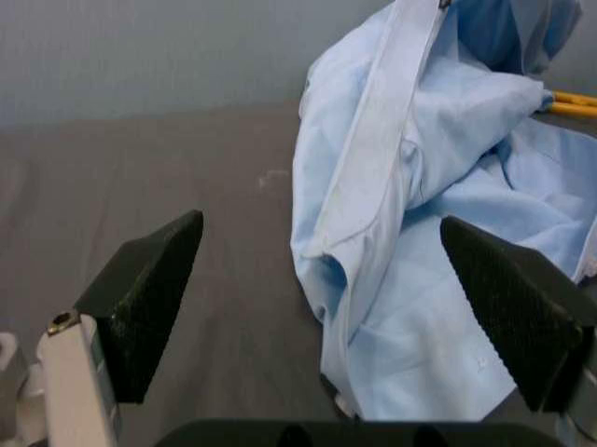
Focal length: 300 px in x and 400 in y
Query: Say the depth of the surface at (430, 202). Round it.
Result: 24 centimeters
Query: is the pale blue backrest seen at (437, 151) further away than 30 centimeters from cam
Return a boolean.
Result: Pale blue backrest not found
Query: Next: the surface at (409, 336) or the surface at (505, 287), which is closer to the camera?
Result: The surface at (505, 287)
